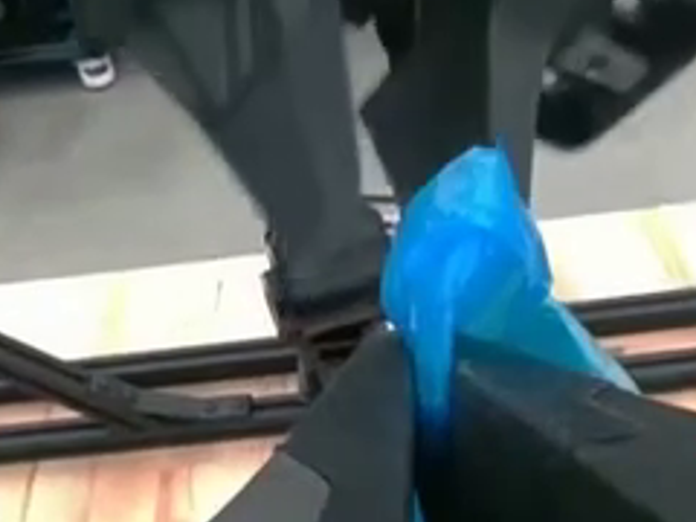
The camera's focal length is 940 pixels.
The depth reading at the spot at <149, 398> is 65 centimeters.
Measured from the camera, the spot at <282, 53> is 15 centimeters away.
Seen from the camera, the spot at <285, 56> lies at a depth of 15 centimeters.
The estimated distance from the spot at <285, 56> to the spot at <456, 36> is 5 centimeters.
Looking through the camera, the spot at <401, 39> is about 21 centimeters away.
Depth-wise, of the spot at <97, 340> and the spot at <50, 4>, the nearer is the spot at <97, 340>.
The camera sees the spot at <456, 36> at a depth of 19 centimeters.
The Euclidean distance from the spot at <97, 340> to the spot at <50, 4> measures 204 centimeters.
